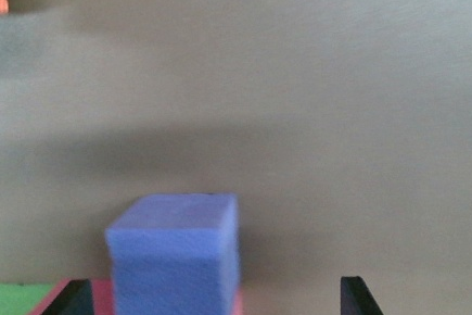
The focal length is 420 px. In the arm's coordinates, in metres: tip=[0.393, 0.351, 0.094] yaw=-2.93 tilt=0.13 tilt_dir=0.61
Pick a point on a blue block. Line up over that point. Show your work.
Blue block: pixel (174, 242)
Spot straight below the gripper: (245, 199)
Offset right in the image: about -0.028 m
Offset up in the image: about -0.002 m
Image right, in the arm's axes = (cos(yaw), sin(yaw)) = (cos(-2.93), sin(-2.93)) = (-0.978, -0.210)
Image up, in the arm's axes = (-sin(yaw), cos(yaw)) = (0.210, -0.978)
Move = offset right * image right + offset up * image up = -0.028 * (-0.978, -0.210) + (-0.002) * (0.210, -0.978) = (0.027, 0.008) m
New position = tip + move = (0.393, 0.351) + (0.027, 0.008) = (0.420, 0.359) m
Length of the move = sqrt(0.027^2 + 0.008^2) = 0.028 m
Already lined up (within 0.02 m)? 0.028 >= 0.02, so no
